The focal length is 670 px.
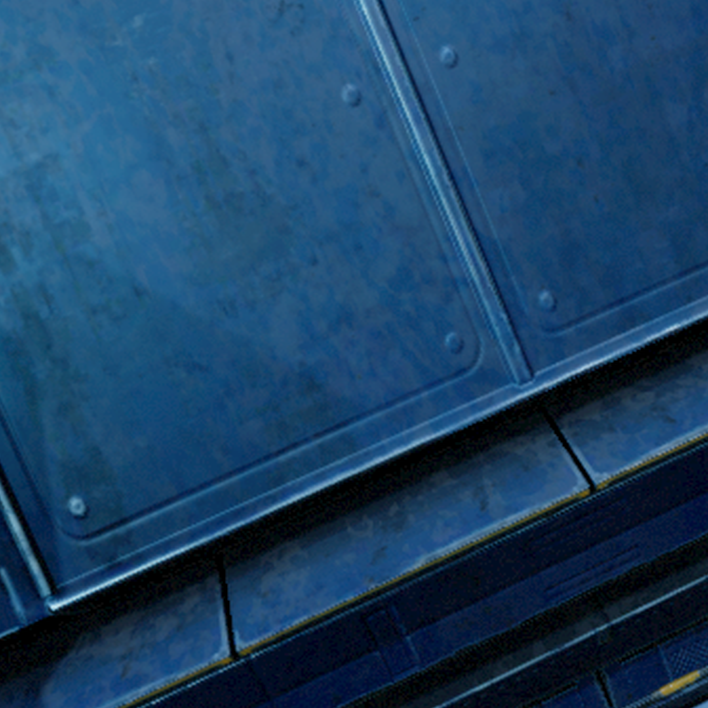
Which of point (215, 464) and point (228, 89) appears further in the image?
point (215, 464)

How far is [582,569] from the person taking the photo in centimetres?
117

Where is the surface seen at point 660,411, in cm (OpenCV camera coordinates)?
(42, 8, 94)

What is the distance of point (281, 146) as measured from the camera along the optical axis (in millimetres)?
824

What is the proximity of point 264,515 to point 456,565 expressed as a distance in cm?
37

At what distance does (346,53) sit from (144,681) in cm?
82

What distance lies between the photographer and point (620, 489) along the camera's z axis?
1115 mm

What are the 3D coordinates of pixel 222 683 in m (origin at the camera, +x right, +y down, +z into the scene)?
(-0.20, 0.49, 1.14)

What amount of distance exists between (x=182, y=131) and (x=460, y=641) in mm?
915

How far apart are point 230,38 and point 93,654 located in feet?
2.67

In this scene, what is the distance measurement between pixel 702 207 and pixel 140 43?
76cm

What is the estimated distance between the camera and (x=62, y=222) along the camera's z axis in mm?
828

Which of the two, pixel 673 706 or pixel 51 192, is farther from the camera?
pixel 673 706

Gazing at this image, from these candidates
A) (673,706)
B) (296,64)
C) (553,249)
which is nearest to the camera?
(296,64)

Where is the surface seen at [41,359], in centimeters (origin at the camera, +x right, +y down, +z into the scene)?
(-38, 0, 86)

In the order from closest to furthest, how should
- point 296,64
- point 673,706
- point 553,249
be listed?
point 296,64
point 553,249
point 673,706

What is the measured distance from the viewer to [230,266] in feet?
2.78

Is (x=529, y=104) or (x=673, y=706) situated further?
(x=673, y=706)

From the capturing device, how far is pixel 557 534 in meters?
1.13

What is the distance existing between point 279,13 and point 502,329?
495 millimetres

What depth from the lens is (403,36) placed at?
0.81 m

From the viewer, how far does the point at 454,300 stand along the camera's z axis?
0.87 m

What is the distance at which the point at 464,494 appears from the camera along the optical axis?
95 cm
